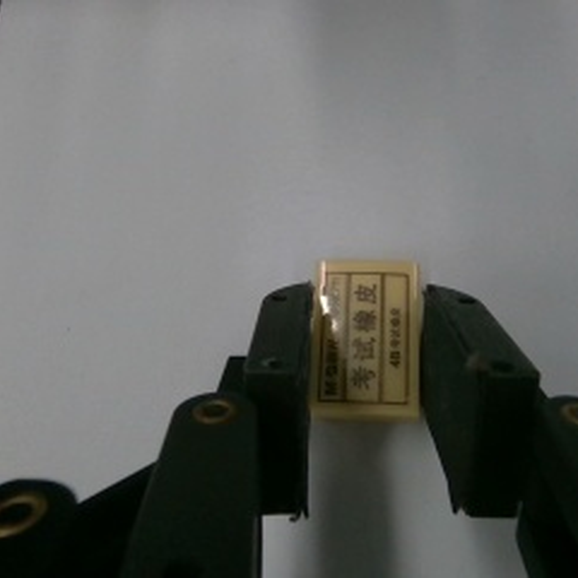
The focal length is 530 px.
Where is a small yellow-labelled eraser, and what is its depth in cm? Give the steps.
Location: (367, 323)
Endpoints: (366, 261), (366, 420)
Apparent span = 420 - 261 = 159 px
Real span: about 3.0 cm
Distance from the camera = focal length * real span / apparent span = 530 * 3.0 / 159 = 10.0 cm
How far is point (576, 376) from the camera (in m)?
0.112
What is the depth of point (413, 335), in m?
0.094
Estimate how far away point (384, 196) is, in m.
0.132
